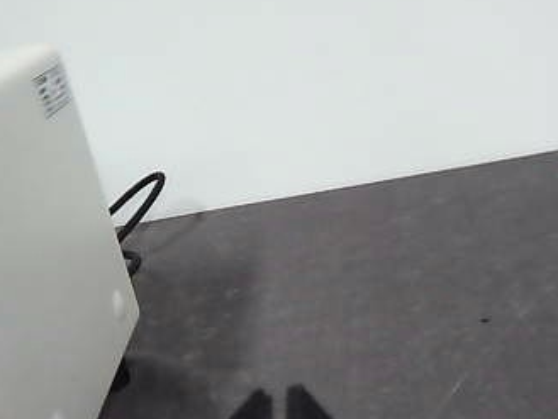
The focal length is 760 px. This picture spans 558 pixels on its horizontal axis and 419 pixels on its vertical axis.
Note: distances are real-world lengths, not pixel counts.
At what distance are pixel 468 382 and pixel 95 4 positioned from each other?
0.466 m

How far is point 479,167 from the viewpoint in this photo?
2.352ft

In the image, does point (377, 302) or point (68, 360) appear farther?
point (377, 302)

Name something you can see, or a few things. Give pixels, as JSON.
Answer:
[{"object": "black cord", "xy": [148, 201]}]

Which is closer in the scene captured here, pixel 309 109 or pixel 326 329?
pixel 326 329

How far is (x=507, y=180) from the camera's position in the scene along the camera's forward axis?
2.196 feet

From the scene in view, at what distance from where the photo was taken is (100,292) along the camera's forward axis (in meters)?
0.430

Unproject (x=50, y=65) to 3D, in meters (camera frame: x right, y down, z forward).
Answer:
(-0.123, -0.077, 0.413)

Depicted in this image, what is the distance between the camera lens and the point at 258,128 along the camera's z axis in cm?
71.5

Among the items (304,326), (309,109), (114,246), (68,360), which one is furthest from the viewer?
(309,109)

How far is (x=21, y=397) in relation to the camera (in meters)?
0.311

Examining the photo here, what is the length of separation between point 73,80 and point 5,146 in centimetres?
38.3

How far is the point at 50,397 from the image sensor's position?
0.337 metres

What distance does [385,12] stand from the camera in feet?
2.203

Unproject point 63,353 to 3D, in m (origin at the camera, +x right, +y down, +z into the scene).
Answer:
(-0.102, 0.069, 0.361)

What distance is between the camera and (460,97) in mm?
698

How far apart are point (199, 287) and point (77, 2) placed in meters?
0.283

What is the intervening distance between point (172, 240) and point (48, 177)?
0.318 metres
